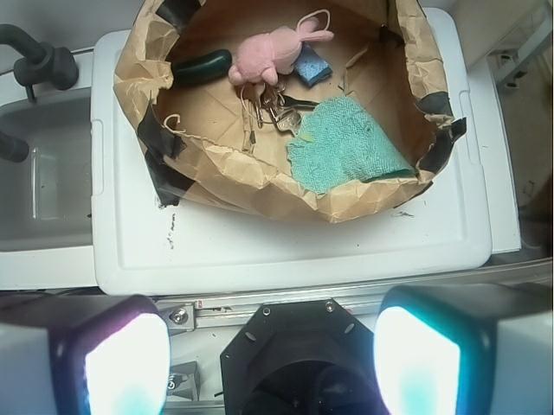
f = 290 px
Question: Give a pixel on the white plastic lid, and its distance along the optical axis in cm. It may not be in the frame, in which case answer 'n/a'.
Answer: (260, 250), 29 cm

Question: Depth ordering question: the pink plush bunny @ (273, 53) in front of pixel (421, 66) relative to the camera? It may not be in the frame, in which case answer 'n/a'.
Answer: no

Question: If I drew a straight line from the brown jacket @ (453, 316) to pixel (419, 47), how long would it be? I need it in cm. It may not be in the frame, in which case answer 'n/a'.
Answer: n/a

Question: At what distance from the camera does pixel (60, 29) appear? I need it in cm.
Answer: I'd estimate 29 cm.

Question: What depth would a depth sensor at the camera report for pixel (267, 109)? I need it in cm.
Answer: It's roughly 30 cm from the lens.

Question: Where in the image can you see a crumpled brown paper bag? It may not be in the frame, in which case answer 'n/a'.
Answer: (251, 176)

